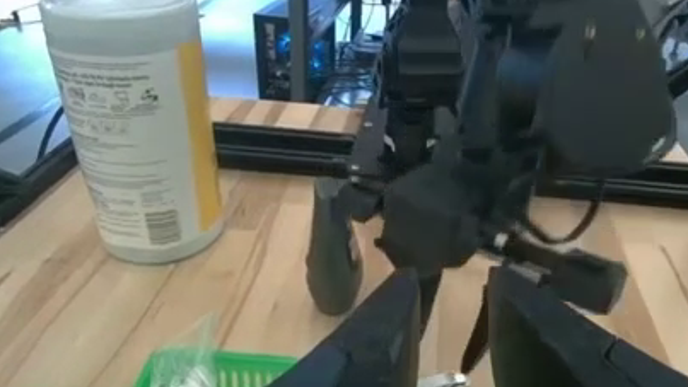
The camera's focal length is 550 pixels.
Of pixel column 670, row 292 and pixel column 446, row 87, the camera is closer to pixel column 670, row 292.
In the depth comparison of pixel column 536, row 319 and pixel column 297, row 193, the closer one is pixel column 536, row 319.
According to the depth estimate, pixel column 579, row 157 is 22.4 cm from the camera.
